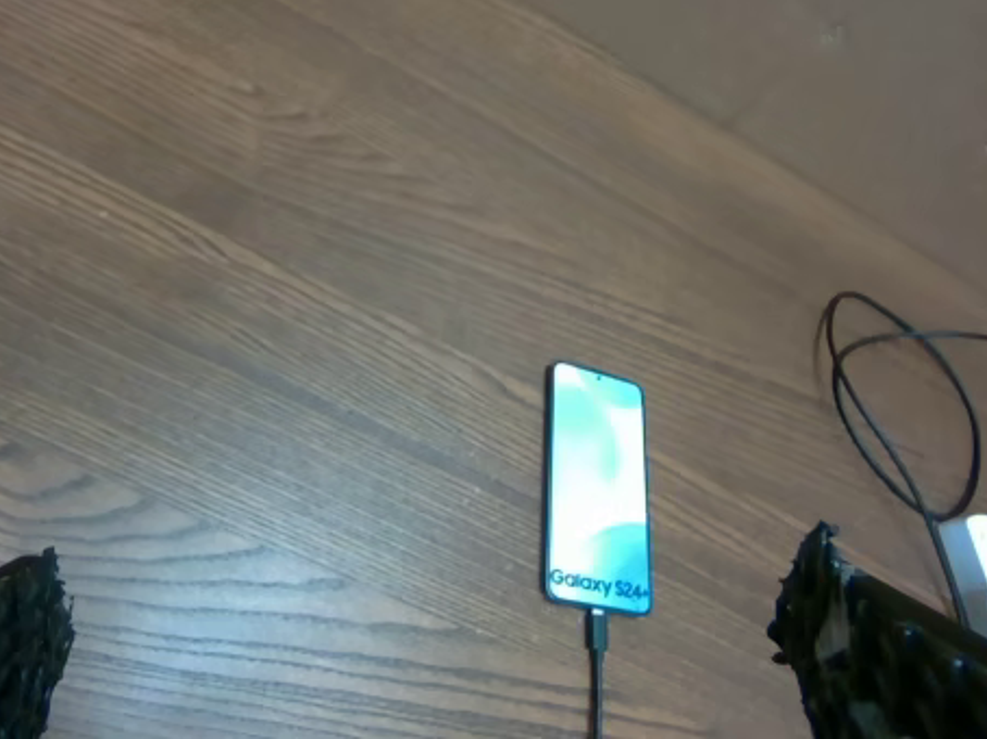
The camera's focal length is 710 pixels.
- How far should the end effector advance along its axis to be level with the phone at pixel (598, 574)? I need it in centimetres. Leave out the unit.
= 25.4
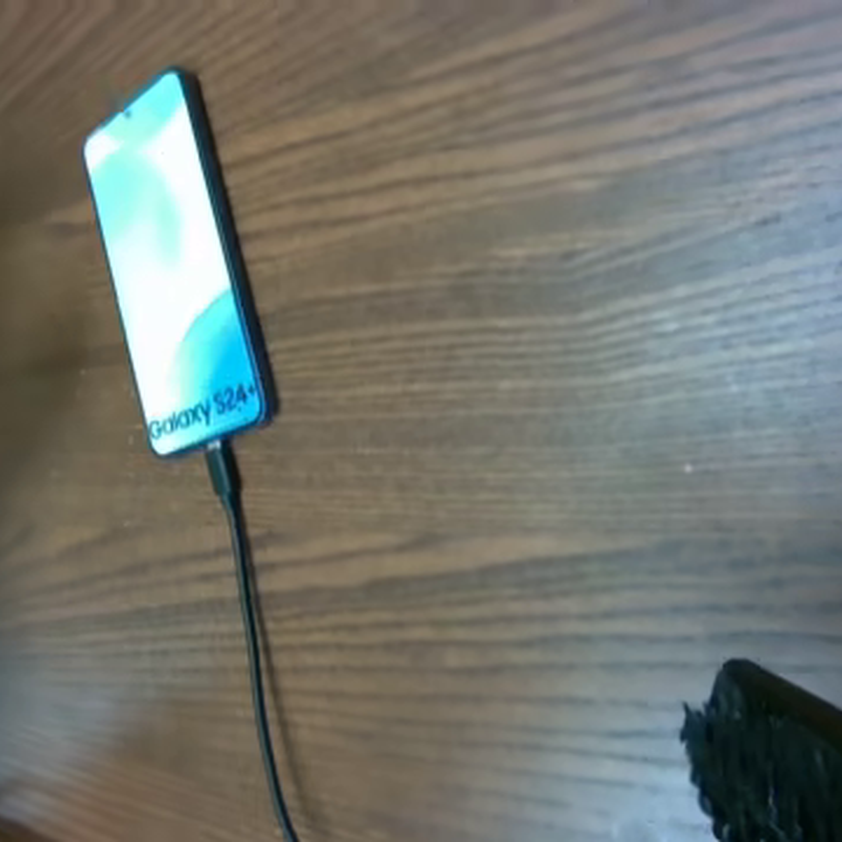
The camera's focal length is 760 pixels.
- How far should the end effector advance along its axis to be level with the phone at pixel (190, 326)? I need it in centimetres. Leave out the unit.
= 24.0
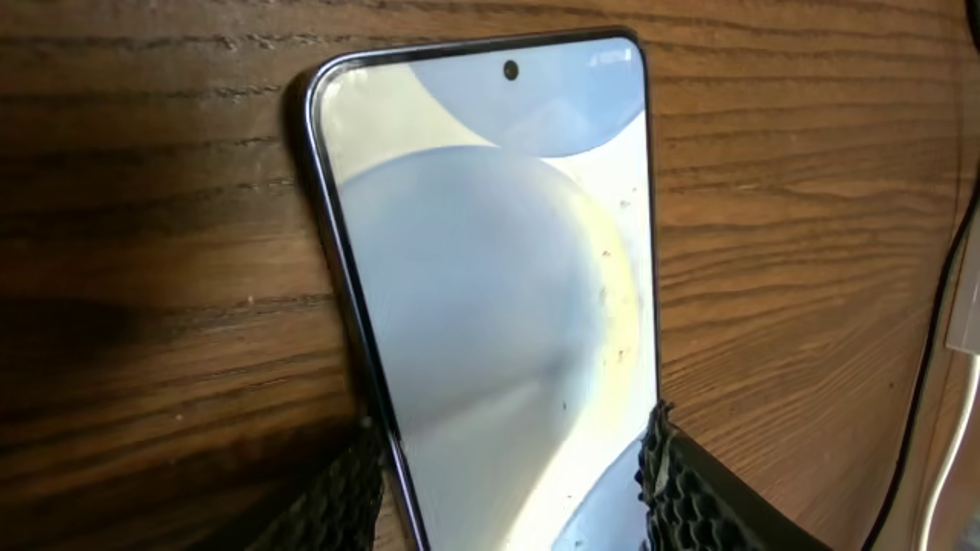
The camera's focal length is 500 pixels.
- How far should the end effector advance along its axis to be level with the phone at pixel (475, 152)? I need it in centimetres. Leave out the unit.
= 1.7
